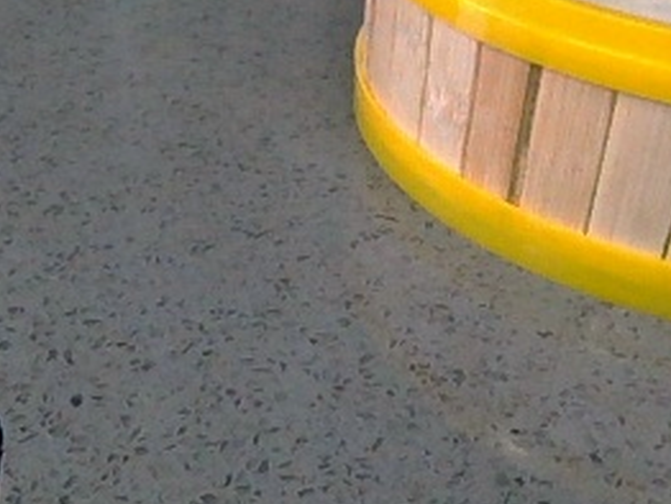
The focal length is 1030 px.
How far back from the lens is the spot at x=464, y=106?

Approximately 24.5 cm.

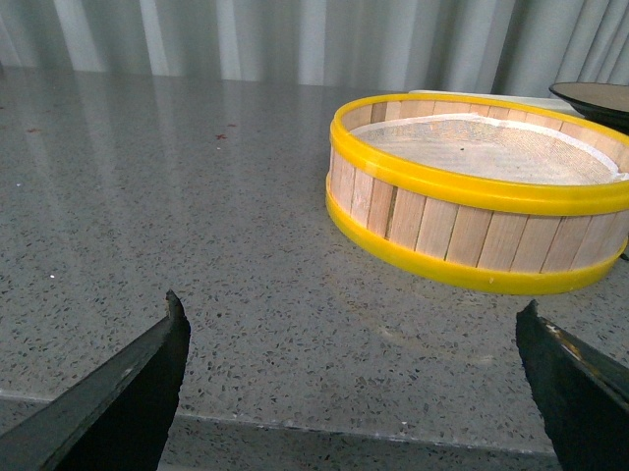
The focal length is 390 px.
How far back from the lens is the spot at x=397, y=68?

Approximately 72.3 cm.

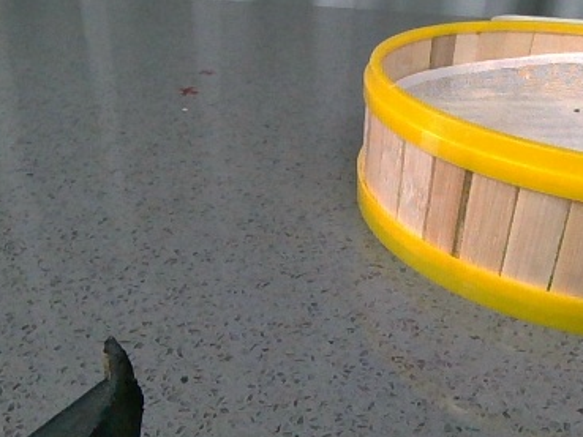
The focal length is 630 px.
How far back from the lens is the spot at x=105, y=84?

Approximately 48.6 cm.

